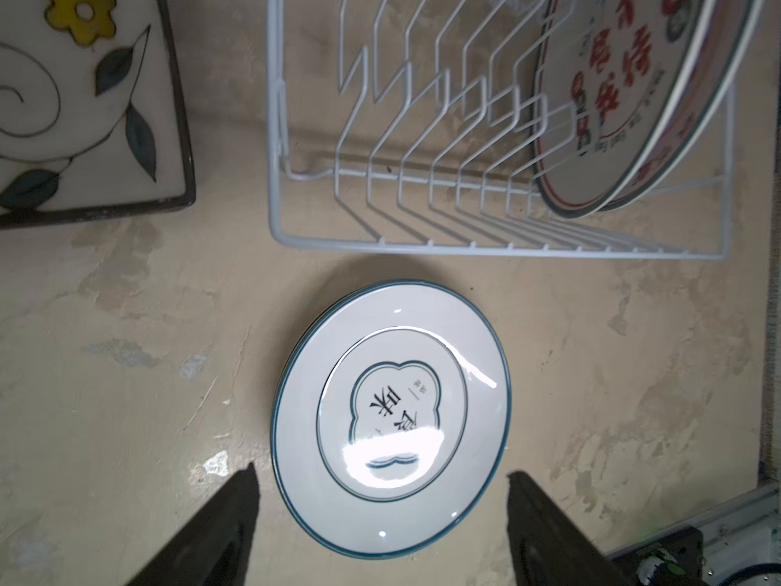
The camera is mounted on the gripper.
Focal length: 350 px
Measure the sideways offset of the round plate at (392, 402) from the jaws.
right 1.1 cm
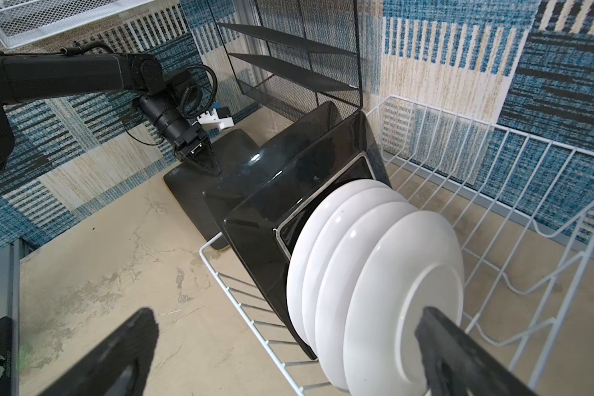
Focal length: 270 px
Measure the sideways offset of the round plate at (410, 278) from the jaws.
right 11.4 cm
